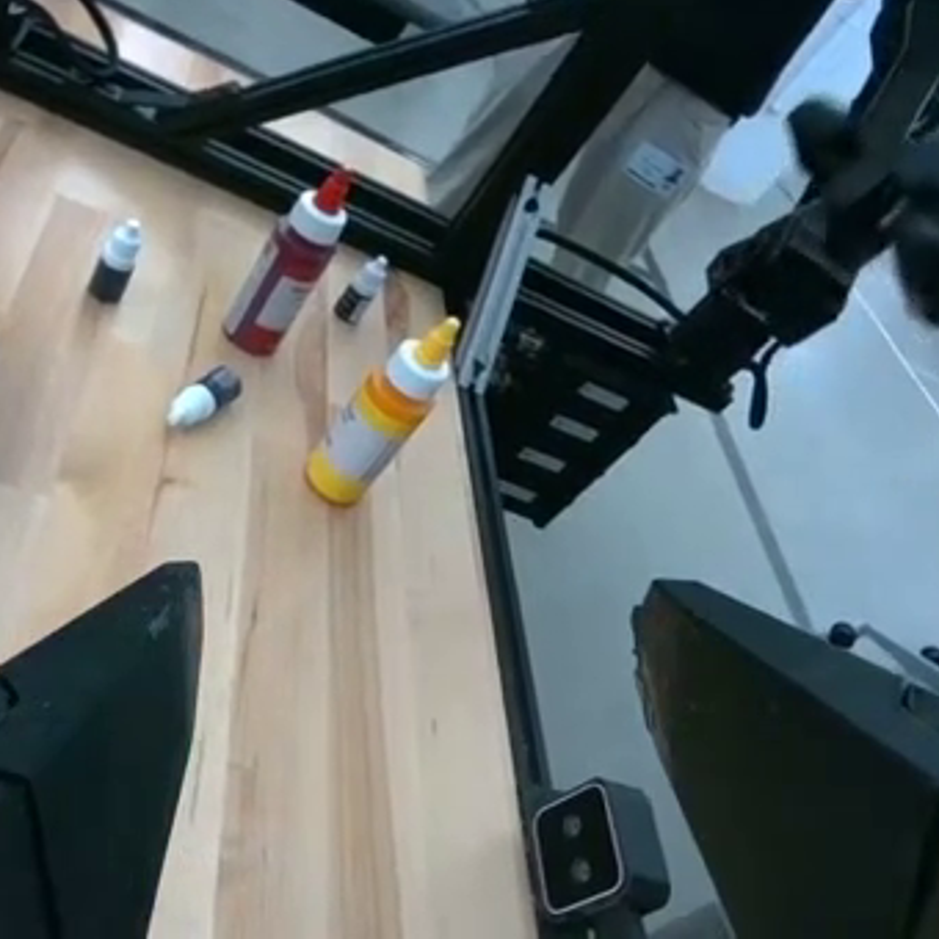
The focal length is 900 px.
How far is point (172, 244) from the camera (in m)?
0.544
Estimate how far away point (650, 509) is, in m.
2.312
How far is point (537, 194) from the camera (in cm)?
61.4
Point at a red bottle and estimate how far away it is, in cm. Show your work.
Pixel: (305, 236)
Edges: (243, 350), (343, 169)
Span in pixels = √((343 − 243)² + (350 − 169)²) = 207 px
Actual span ≈ 11.6 cm
Distance = focal length × actual span ÷ span in pixels = 900 × 11.6 ÷ 207 = 50.4 cm
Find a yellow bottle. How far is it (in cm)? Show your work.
Pixel: (385, 412)
Edges: (362, 388), (415, 428)
Span in pixels = √((415 − 362)² + (428 − 388)²) = 66 px
Actual span ≈ 3.2 cm
Distance = focal length × actual span ÷ span in pixels = 900 × 3.2 ÷ 66 = 43.6 cm
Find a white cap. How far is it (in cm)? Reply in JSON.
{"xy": [122, 247], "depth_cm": 46.1}
